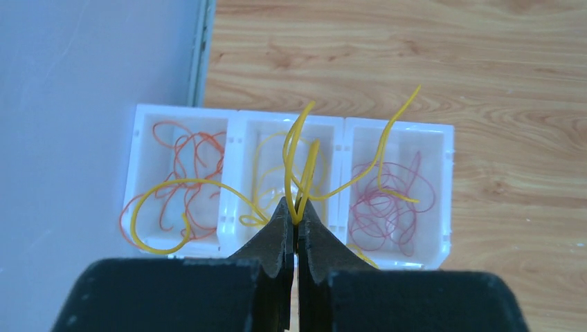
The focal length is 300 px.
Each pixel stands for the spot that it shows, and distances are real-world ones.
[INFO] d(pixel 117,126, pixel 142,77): 72 mm
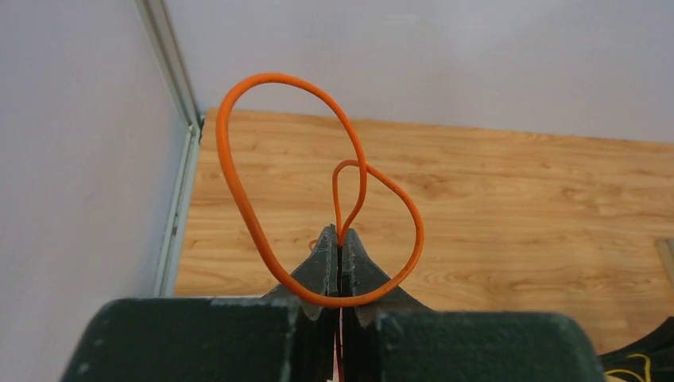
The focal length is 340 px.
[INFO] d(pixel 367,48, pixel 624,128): 643 mm
